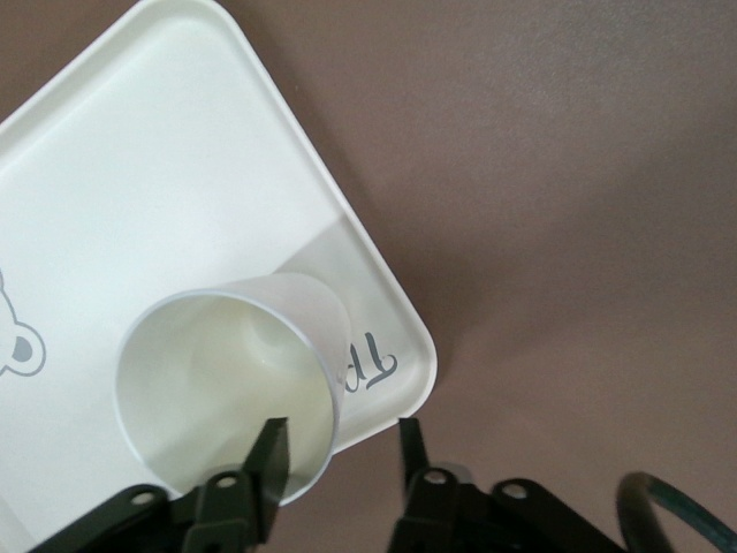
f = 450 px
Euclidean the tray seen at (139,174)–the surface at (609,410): 25.4 cm.
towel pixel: No towel visible.
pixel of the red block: No red block in view.
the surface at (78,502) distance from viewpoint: 26.3 cm.
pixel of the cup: (220,380)
